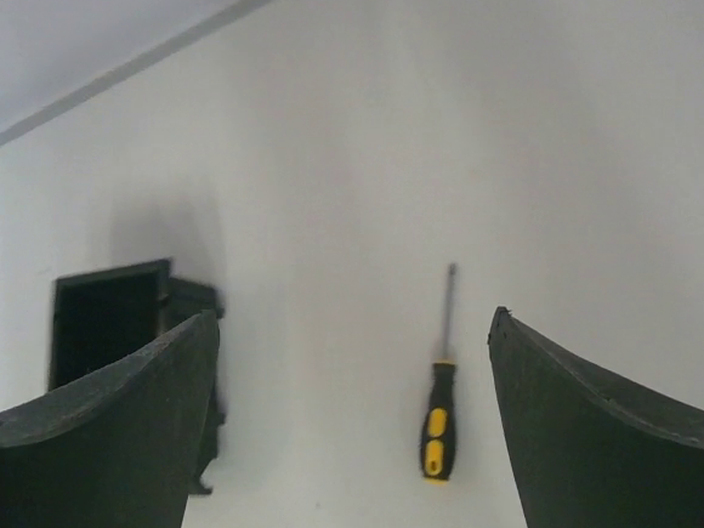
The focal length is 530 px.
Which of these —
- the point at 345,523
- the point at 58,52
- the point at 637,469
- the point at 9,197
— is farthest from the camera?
the point at 9,197

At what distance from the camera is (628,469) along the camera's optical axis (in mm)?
72

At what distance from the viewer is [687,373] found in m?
0.33

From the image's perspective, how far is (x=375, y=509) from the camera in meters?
0.38

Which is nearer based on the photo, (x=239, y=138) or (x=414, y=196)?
(x=414, y=196)

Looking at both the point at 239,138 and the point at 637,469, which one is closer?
the point at 637,469

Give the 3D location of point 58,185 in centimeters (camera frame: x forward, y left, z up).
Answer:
(57.5, 32.0, 8.6)

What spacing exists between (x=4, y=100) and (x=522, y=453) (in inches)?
26.51

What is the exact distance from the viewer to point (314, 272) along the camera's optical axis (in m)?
0.44

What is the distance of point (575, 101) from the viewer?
1.306 ft

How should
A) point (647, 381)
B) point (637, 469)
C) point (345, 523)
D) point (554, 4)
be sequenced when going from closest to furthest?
1. point (637, 469)
2. point (647, 381)
3. point (345, 523)
4. point (554, 4)

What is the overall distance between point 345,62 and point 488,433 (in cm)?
33.8

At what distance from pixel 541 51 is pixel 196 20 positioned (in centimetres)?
34.3

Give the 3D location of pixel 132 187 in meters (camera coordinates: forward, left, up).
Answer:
(0.536, 0.223, 0.078)

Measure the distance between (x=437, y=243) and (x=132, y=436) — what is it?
0.34 meters

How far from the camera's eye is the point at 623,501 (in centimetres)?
7.4

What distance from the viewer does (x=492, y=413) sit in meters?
0.37

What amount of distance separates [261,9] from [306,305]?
311 mm

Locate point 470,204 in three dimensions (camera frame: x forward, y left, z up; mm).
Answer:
(406, -92, 46)

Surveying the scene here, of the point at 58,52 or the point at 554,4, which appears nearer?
the point at 554,4

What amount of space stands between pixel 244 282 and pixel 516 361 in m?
0.36

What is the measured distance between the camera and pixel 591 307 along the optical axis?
1.179ft

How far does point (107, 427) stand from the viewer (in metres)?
0.08
